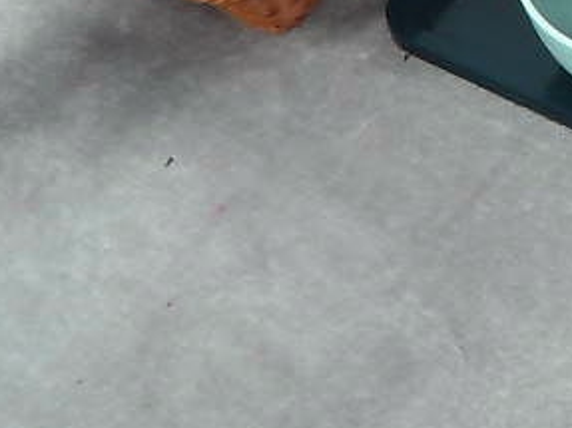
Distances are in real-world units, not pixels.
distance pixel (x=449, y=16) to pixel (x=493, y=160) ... 82 mm
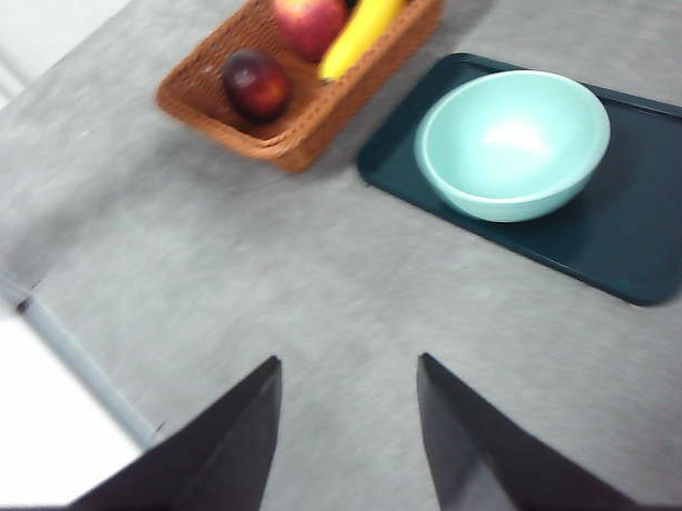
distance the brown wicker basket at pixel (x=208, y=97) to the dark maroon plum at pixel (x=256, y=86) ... 81 mm
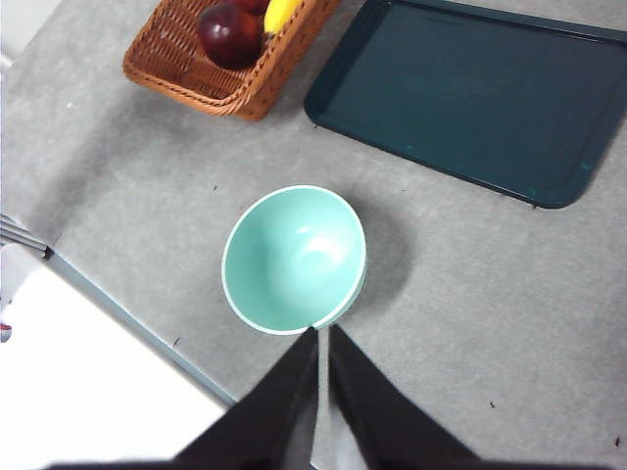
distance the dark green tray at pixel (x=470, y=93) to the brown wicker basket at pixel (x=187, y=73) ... 326 mm
